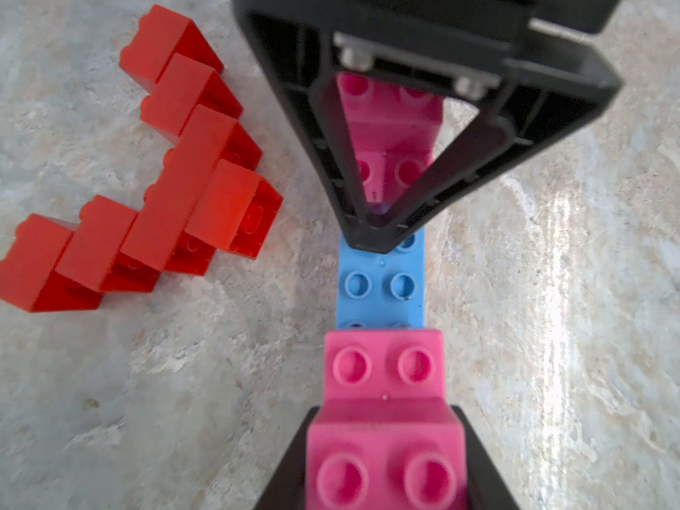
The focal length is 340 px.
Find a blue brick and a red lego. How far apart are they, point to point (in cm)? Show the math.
Blue brick: pixel (380, 301), depth ≈ 11.7 cm
Red lego: pixel (169, 34), depth ≈ 14.6 cm
Gap across the image ≈ 13.7 cm
Depth gap = 14.6 - 11.7 = 2.9 cm
Total distance = sqrt(gap across the image^2 + depth gap^2) = sqrt(13.7^2 + 2.9^2) = 14.0 cm
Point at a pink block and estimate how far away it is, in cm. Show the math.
Location: (387, 450)
Opposite edges: (306, 461), (465, 461)
Span in the image = 465 - 306 = 159 px
Actual span ≈ 3.1 cm
Depth = focal length * actual span / span in the image = 340 * 3.1 / 159 = 6.6 cm
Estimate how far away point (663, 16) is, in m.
0.18
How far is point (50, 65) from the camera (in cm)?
17.6
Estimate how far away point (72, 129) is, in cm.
17.1
